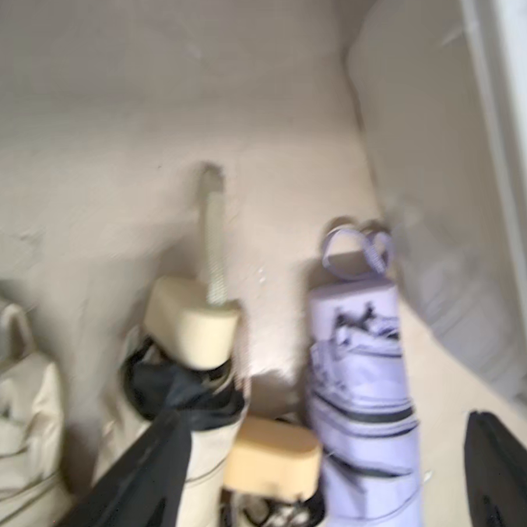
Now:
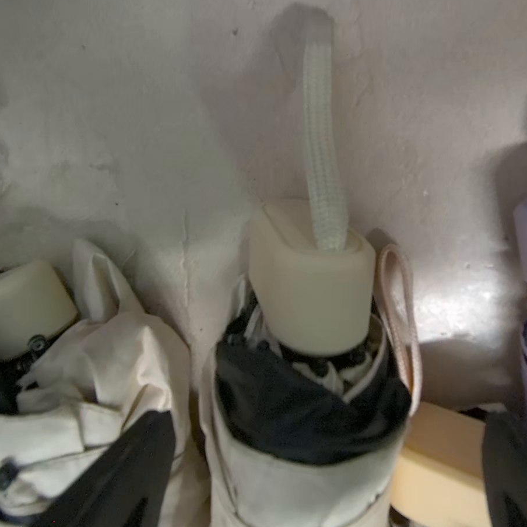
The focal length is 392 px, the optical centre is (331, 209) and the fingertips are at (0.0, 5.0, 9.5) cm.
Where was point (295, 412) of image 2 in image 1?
[187, 398]
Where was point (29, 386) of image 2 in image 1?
out of view
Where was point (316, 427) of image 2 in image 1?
[199, 406]
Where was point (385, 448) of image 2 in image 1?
[233, 422]
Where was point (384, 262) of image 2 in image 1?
[238, 320]
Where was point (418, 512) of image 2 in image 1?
[241, 481]
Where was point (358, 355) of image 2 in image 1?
[220, 372]
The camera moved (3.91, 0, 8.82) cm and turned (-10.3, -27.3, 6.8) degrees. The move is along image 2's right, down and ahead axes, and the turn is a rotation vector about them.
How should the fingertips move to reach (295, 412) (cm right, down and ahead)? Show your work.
Match in image 1: (187, 398)
Lens distortion: small
Without the rotation = (187, 398) rotated by (10.3, 27.3, -6.8) degrees = (400, 314)
Shift in x = 400 - 295 = 105 px
Pixels from centre = 400 - 331 = 69 px
Depth = (focal length * move right - pixels from centre * move ahead) / shift = (392 * 3.91 - 69 * 8.82) / 105 = (1532.72 - 608.58) / 105 = 924.14 / 105 = 8.8 cm
Right of the camera: about -0.8 cm
Down from the camera: about 4.3 cm
Offset = (right, down, depth) - fingertips = (-0.8, 4.3, 8.8) - (0.0, 5.0, 9.5) = (-0.8, -0.7, -0.7) cm
Between the fingers? maybe
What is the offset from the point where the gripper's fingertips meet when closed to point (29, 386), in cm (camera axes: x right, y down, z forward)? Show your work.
Match in image 1: out of view, so can't triangulate
Depth by eye: about 11.4 cm
Right of the camera: about -8.8 cm
Down from the camera: about 4.9 cm
Offset = (right, down, depth) - fingertips = (-8.8, 4.9, 11.4) - (0.0, 5.0, 9.5) = (-8.8, -0.1, 1.9) cm
Between the fingers? no
